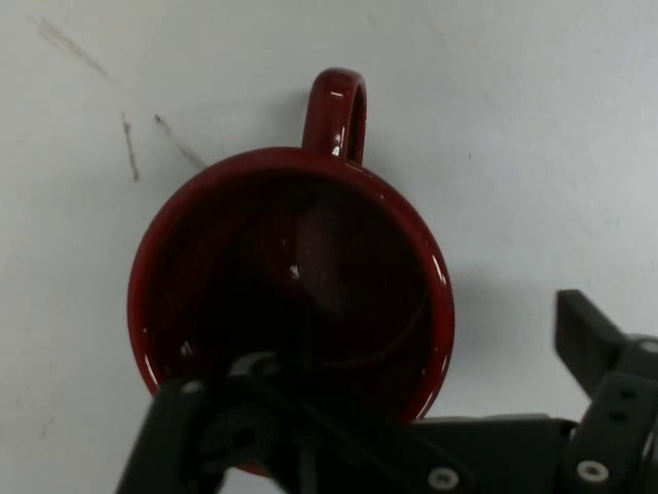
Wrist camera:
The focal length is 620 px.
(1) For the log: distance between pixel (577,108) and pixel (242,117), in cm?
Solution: roughly 13.5 centimeters
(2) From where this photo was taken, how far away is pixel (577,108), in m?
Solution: roughly 0.248 meters
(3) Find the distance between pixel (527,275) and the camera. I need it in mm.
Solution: roughly 260 millimeters
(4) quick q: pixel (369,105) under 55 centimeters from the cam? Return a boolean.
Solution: true
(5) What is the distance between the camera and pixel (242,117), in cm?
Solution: roughly 26.2 centimeters
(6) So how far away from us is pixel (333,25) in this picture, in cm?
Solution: roughly 25.5 centimeters
